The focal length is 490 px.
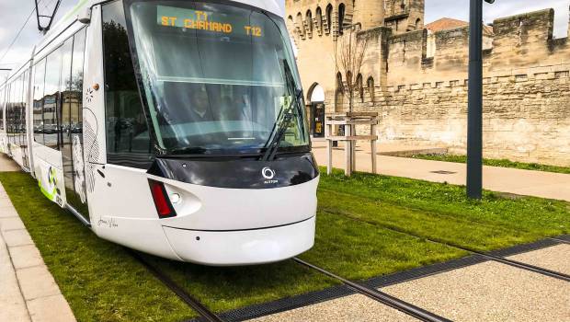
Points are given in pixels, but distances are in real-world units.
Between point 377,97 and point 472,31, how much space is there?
16.8 m

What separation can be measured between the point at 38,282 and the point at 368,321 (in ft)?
9.59

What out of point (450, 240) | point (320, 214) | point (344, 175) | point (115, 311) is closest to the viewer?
point (115, 311)

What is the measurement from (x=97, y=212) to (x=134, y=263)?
67 cm

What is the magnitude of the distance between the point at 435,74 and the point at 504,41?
379 cm

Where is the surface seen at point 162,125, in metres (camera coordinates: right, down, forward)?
(-1.05, -0.30, 4.16)

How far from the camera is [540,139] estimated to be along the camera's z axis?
1716 cm

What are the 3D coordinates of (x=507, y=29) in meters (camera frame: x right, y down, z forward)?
(8.31, -4.90, 18.19)

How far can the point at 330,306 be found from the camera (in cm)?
389

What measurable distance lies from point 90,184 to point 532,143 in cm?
1657

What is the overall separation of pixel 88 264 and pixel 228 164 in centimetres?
204

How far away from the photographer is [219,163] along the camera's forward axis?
4078 mm

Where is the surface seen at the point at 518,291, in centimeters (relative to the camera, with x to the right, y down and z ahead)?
(206, 115, 429)

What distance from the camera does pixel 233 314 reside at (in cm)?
377

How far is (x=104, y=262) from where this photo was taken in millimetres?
5055

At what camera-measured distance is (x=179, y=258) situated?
4.14 m

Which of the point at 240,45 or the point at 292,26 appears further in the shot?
the point at 292,26

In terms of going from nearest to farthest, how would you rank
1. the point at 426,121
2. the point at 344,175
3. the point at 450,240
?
the point at 450,240
the point at 344,175
the point at 426,121

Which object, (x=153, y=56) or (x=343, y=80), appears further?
(x=343, y=80)

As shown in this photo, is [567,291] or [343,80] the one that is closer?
[567,291]

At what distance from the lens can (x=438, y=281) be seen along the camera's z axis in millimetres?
4562

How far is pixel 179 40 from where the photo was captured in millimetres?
4395

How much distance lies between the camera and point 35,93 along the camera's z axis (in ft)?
26.6
